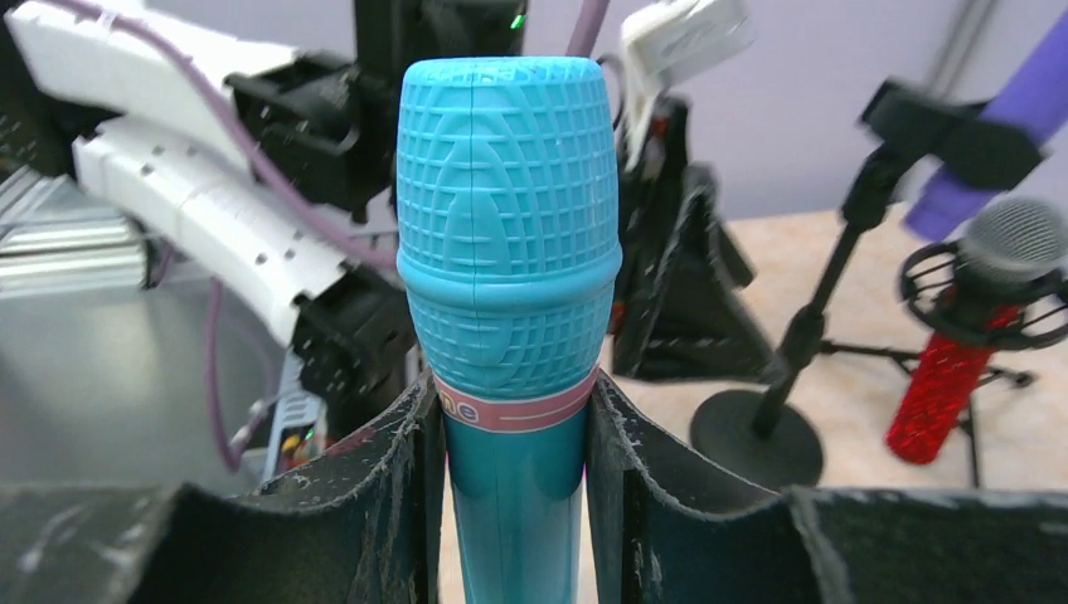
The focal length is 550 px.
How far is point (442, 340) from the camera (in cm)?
10.5
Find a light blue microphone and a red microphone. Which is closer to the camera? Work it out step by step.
Light blue microphone: at (509, 257), depth ≈ 9.3 cm
Red microphone: at (1014, 242), depth ≈ 31.9 cm
Depths: 9.3 < 31.9
Closer: light blue microphone
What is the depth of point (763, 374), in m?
0.257
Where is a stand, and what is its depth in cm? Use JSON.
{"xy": [751, 433], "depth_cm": 46.0}
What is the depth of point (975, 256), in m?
0.333
